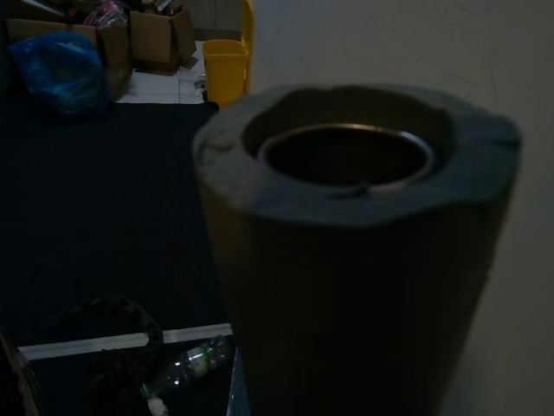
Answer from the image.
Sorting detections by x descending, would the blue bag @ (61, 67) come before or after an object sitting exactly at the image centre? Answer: after
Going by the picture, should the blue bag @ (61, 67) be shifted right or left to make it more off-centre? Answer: left
